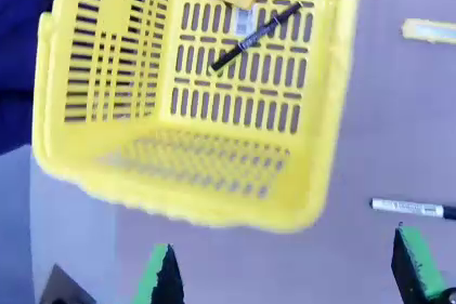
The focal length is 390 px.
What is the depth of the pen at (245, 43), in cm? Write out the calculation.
Real size ≈ 12.7 cm
Edges: (213, 69), (300, 3)
Apparent size = √((300 - 213)² + (69 - 3)²) = 109 px
Depth = focal length · real size / apparent size = 390 · 12.7 / 109 = 45.4 cm
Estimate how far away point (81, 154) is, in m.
0.343
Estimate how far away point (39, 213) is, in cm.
167.5
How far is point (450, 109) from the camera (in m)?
0.414
